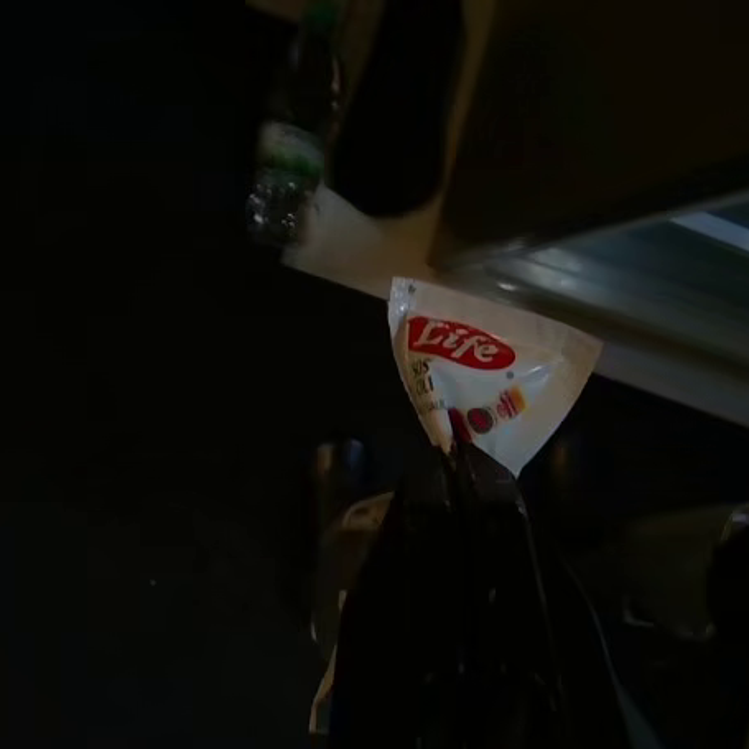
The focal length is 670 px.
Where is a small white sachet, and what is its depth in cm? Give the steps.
Pixel: (486, 371)
Edges: (393, 349), (570, 410)
Apparent span = √((570 - 393)² + (410 - 349)²) = 187 px
Real span ≈ 3.4 cm
Distance from the camera = focal length · real span / apparent span = 670 · 3.4 / 187 = 12.2 cm
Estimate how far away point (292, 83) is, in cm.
52.8
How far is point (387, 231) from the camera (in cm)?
58.2
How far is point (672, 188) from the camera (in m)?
0.279
